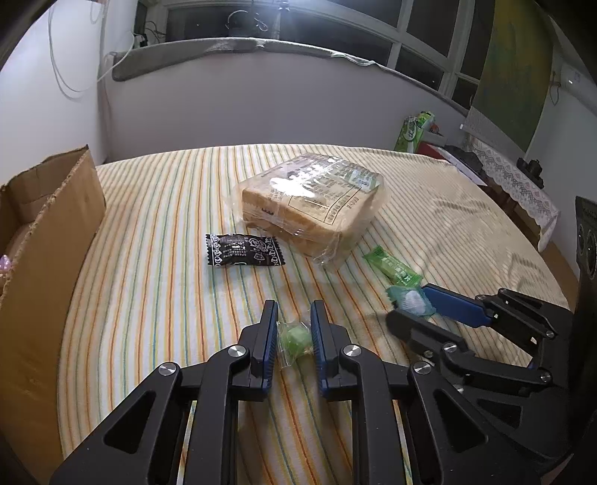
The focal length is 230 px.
The scene depth at the spot at pixel (330, 68) is 54.7 centimetres.
The distance of the spot at pixel (306, 425) from the spot at pixel (242, 210) is about 14.3 centimetres.
From the spot at pixel (360, 279) to the spot at pixel (244, 140) it is 65.4 centimetres.
The camera is separated from the spot at pixel (228, 70) by 47.3 centimetres.
